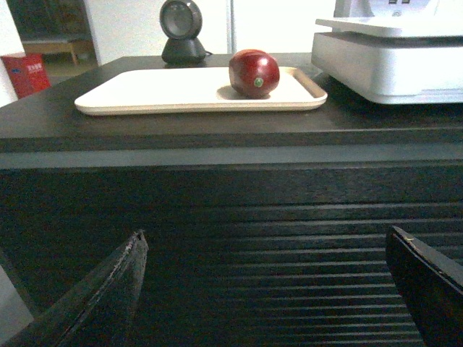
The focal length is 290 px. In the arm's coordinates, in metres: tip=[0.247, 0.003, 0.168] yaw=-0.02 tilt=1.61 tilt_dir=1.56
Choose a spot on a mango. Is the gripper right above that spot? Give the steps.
Mango: at (253, 72)
Where the gripper would land: (259, 325)
Error right in the image ≈ 0.010 m (measured in the arm's xy plane; from this camera angle, the point appears left of the landing spot)
Error up in the image ≈ 0.288 m
Image right, in the arm's axes = (cos(yaw), sin(yaw)) = (cos(-0.02), sin(-0.02)) = (1.000, -0.020)
Image up, in the arm's axes = (-sin(yaw), cos(yaw)) = (0.020, 1.000)
Move = error right × image right + error up × image up = 0.010 × (1.000, -0.020) + 0.288 × (0.020, 1.000) = (0.016, 0.288) m
Goal = tip + move = (0.247, 0.003) + (0.016, 0.288) = (0.263, 0.291) m
Length of the move = √(0.016² + 0.288²) = 0.288 m
Lined up (within 0.02 m)? 0.288 ≥ 0.02, so no
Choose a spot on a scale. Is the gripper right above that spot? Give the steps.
Scale: at (391, 61)
Where the gripper would land: (259, 325)
Error right in the image ≈ 0.140 m
Error up in the image ≈ 0.224 m
Image right, in the arm's axes = (cos(yaw), sin(yaw)) = (cos(-0.02), sin(-0.02)) = (1.000, -0.020)
Image up, in the arm's axes = (-sin(yaw), cos(yaw)) = (0.020, 1.000)
Move = error right × image right + error up × image up = 0.140 × (1.000, -0.020) + 0.224 × (0.020, 1.000) = (0.144, 0.221) m
Goal = tip + move = (0.247, 0.003) + (0.144, 0.221) = (0.391, 0.224) m
Length of the move = √(0.144² + 0.221²) = 0.264 m
Lined up (within 0.02 m)? 0.264 ≥ 0.02, so no
